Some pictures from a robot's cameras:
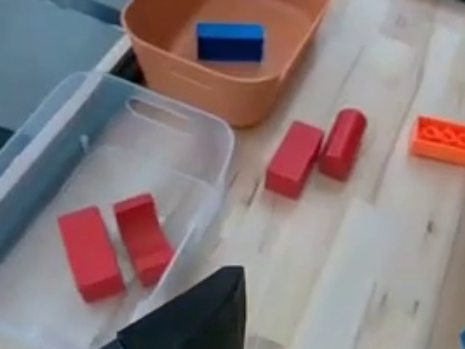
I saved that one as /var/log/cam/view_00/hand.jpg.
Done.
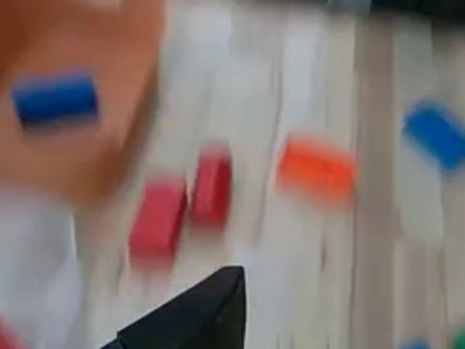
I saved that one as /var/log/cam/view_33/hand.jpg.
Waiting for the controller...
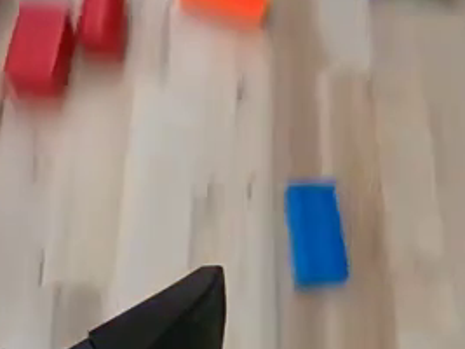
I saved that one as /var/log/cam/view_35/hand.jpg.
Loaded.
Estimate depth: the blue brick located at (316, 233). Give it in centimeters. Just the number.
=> 34.9
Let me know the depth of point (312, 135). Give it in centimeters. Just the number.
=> 40.3
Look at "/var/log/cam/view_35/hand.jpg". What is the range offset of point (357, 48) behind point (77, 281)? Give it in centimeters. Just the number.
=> 10.3
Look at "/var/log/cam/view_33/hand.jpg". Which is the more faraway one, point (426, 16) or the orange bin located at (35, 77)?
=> point (426, 16)
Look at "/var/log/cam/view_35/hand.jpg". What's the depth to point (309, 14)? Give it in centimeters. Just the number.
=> 45.3
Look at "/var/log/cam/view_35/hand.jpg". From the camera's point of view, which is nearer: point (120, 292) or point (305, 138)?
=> point (120, 292)
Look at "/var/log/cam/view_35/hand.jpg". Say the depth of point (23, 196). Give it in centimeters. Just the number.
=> 36.2
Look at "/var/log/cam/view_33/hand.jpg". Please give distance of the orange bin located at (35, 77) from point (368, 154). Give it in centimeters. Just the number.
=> 31.2
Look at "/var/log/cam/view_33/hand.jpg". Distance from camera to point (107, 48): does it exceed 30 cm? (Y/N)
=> Y
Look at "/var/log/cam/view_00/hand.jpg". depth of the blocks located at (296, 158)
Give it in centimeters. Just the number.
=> 47.9
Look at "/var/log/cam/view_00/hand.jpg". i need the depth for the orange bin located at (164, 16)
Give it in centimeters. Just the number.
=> 55.6
